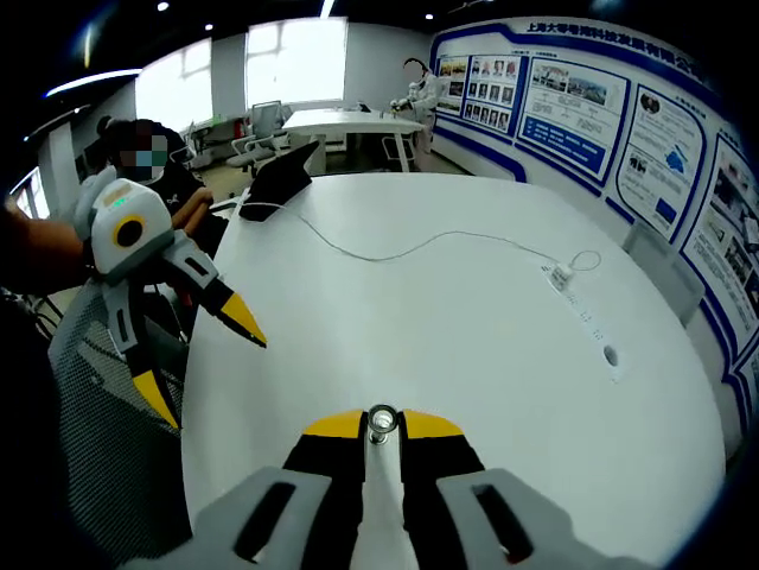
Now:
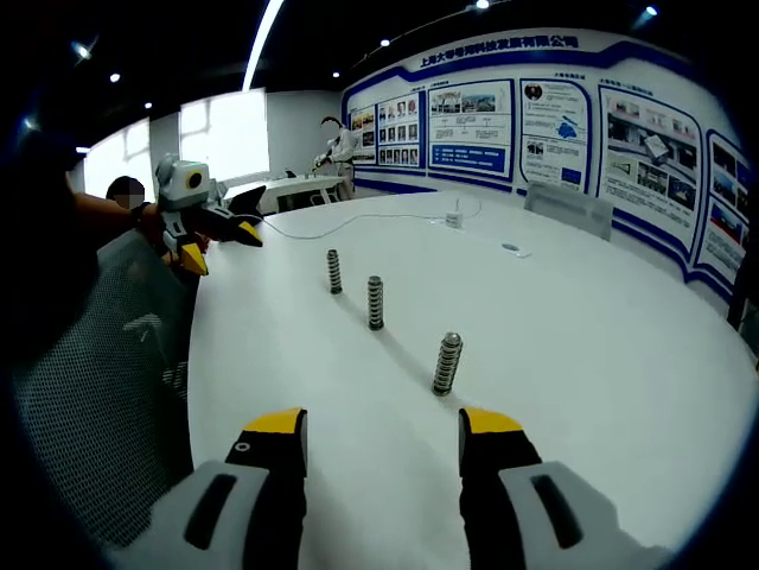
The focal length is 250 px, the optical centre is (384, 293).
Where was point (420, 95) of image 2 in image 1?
[522, 60]
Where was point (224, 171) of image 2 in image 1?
[291, 95]
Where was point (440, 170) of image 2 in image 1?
[529, 145]
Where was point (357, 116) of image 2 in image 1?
[447, 63]
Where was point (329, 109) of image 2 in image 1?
[416, 49]
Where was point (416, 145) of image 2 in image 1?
[509, 110]
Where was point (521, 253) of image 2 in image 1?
[617, 372]
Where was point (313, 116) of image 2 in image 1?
[398, 54]
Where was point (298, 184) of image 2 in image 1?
[371, 124]
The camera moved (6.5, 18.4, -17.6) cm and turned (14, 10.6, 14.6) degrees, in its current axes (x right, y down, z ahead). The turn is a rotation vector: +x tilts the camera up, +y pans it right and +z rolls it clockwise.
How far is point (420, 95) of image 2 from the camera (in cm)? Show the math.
Same point in image 1: (522, 60)
Lens distortion: too large to triangulate
Depth ≈ 239.3 cm
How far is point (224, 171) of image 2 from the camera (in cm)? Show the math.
Same point in image 1: (291, 95)
Lens distortion: too large to triangulate
Depth ≈ 333.2 cm
